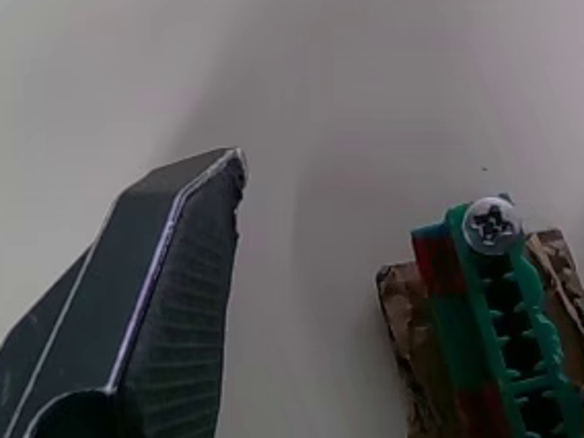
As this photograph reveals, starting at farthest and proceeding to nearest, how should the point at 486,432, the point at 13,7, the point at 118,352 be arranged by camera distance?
the point at 13,7, the point at 486,432, the point at 118,352

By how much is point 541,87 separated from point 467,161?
1.7 cm

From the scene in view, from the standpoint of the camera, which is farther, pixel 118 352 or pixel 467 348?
pixel 467 348

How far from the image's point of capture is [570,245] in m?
0.108

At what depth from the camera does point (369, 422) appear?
0.103 m

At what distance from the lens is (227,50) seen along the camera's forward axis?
12.1 cm

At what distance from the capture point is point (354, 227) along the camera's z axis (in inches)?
4.36

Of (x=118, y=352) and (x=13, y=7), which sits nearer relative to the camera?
(x=118, y=352)

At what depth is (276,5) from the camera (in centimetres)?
12.4

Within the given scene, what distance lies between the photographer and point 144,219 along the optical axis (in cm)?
7.7

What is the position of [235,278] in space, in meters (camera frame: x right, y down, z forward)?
(-0.007, 0.008, 0.108)

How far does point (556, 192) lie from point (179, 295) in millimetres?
60

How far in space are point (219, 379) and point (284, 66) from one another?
51 millimetres

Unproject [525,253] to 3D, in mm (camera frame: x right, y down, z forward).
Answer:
(27, 4, 92)

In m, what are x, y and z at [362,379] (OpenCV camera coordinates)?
(0.009, 0.020, 0.105)

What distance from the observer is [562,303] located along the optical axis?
0.095 metres

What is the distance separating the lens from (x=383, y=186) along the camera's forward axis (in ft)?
0.368

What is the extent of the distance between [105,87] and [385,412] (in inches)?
2.42

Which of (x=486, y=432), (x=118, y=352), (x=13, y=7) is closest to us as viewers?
(x=118, y=352)

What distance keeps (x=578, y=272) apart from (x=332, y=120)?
0.040 meters

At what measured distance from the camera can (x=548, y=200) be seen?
110mm

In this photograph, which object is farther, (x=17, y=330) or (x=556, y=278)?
(x=556, y=278)

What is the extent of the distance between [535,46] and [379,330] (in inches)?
1.93
